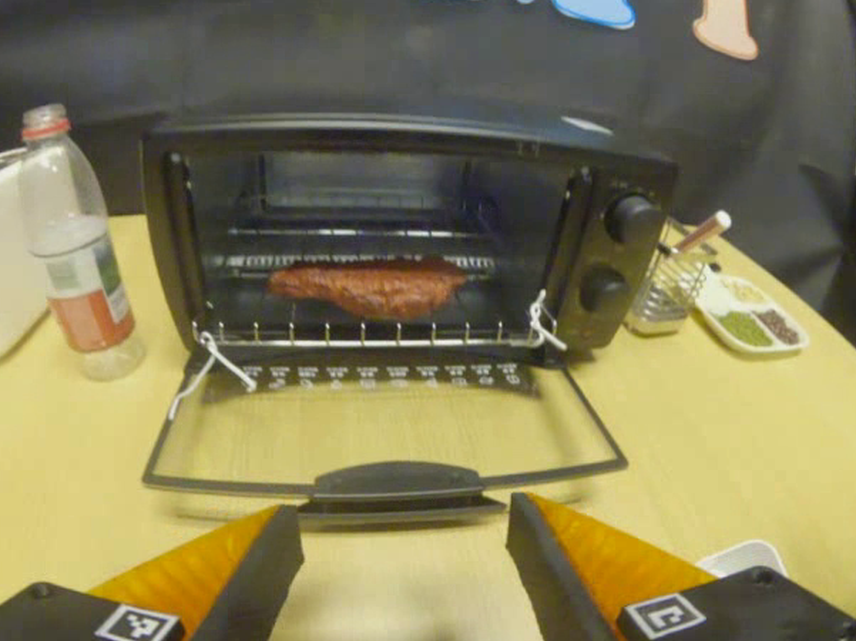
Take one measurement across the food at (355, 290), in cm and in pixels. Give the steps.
True size ≈ 13.1 cm
Edges: (277, 294), (459, 286)
Size in the image = √((459 − 277)² + (294 − 286)²) = 182 px
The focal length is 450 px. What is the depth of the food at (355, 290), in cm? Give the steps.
Distance = focal length × true size ÷ size in the image = 450 × 13.1 ÷ 182 = 32.4 cm
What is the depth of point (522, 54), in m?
0.532
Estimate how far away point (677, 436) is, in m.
0.293
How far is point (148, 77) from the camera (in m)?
0.481
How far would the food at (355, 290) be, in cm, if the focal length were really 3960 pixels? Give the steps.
Distance = focal length × true size ÷ size in the image = 3960 × 13.1 ÷ 182 = 285.0 cm
